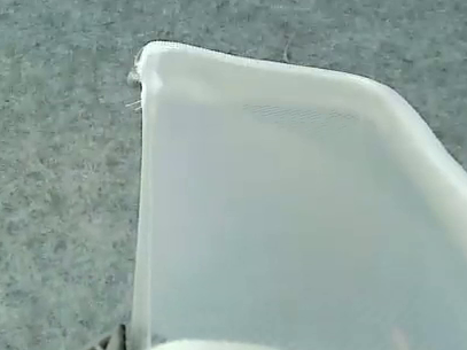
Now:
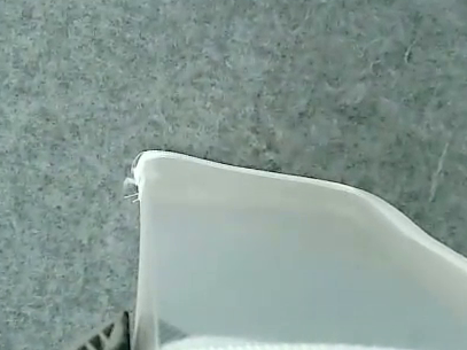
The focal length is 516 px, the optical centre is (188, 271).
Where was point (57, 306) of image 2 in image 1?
out of view
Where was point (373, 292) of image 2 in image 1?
[338, 281]
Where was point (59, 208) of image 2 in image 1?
out of view
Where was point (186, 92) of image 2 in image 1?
[65, 137]
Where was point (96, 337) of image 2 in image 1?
on the gripper
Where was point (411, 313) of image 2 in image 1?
[395, 295]
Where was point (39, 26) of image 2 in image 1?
out of view
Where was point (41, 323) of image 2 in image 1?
out of view
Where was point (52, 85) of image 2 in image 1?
out of view
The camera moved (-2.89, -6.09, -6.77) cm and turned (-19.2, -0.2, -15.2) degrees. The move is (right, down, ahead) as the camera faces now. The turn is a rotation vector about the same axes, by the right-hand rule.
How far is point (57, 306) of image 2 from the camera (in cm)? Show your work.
Match in image 1: out of view, so can't triangulate
Depth: about 27.7 cm
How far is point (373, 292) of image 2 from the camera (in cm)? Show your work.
Match in image 1: (338, 281)
Lens distortion: small
Corrected for the turn = (338, 281) rotated by (19.2, 0.2, 15.2) degrees = (361, 147)
Shift in y = 147 - 292 = -145 px
Pixels from centre = 147 - 271 = -124 px
Depth = (focal length * move down - pixels from centre * move ahead) / shift = (516 * (-6.09) - (-124) * (-6.77)) / (-145) = (-3142.44 - 839.48) / (-145) = -3981.92 / (-145) = 27.5 cm
